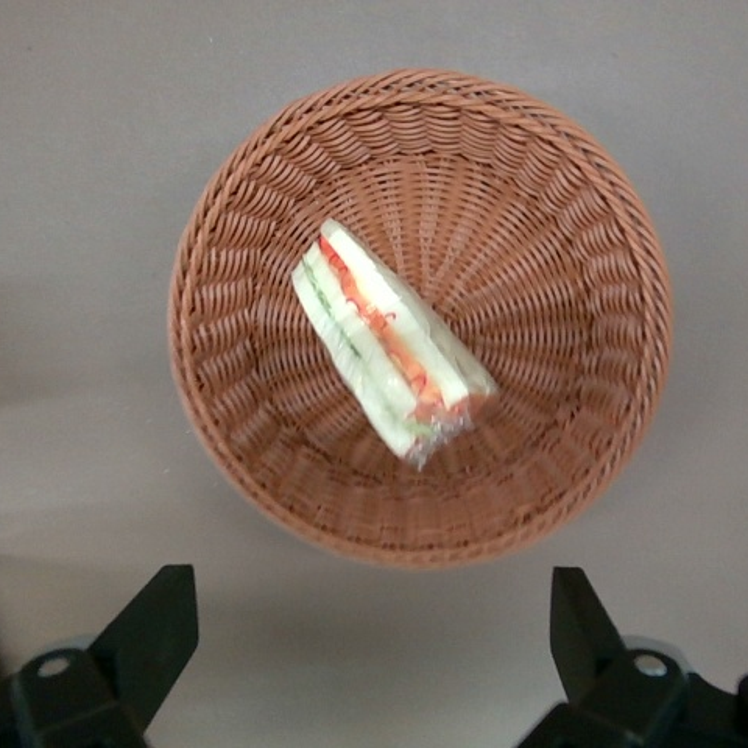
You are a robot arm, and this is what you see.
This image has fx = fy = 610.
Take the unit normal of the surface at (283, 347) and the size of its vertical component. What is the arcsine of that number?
81°.
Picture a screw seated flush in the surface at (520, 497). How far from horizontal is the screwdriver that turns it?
31°.
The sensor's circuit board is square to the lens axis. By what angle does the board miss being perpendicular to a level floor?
75°.
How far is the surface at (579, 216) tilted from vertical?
27°.
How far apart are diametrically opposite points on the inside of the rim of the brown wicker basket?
273 millimetres.
